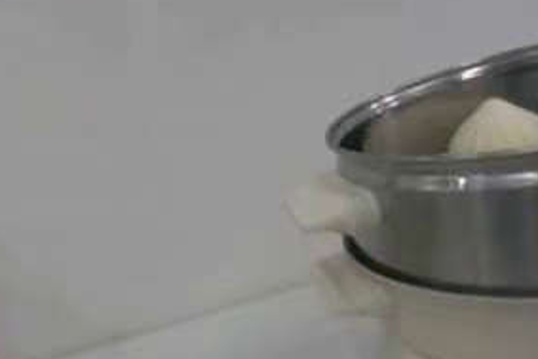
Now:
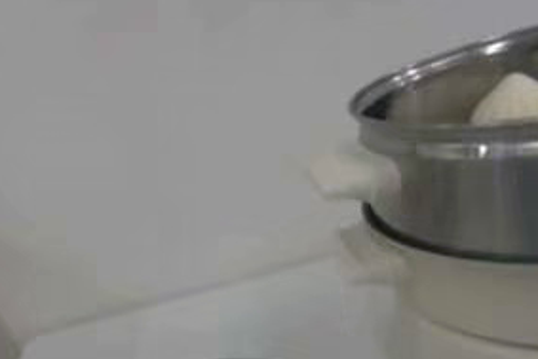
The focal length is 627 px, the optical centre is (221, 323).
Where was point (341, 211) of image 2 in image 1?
[322, 244]
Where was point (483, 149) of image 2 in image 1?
[462, 180]
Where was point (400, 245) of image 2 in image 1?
[383, 278]
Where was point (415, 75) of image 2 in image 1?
[392, 101]
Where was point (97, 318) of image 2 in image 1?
[80, 350]
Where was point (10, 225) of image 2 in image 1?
out of view
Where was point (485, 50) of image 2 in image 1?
[462, 75]
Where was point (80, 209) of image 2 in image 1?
[61, 241]
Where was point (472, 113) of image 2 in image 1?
[450, 141]
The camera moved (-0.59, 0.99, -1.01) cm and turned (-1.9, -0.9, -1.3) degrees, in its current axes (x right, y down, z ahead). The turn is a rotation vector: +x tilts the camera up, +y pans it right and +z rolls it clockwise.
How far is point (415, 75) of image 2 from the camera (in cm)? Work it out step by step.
In image 1: (392, 101)
Lens distortion: small
Without the rotation = (392, 101) rotated by (1.9, 0.9, 1.3) degrees = (410, 80)
Shift in x = 410 - 415 = -5 px, too small to triangulate
Estimated depth ≈ 47.8 cm
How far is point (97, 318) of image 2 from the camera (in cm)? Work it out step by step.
In image 1: (80, 350)
Lens distortion: small
Without the rotation = (80, 350) rotated by (1.9, 0.9, 1.3) degrees = (90, 326)
Shift in y = 326 - 318 = 8 px, too small to triangulate
Estimated depth ≈ 76.0 cm
